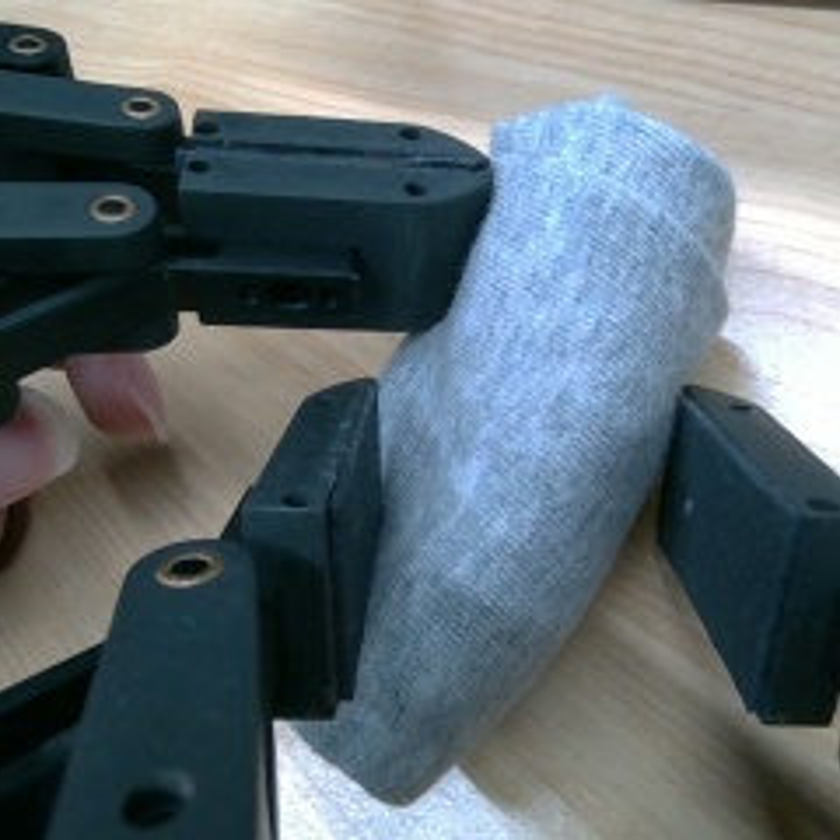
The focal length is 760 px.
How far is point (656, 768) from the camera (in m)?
0.096
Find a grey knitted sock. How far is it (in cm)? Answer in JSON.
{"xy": [526, 393], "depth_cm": 8.3}
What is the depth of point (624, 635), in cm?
10.5
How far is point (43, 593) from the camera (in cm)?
15.4
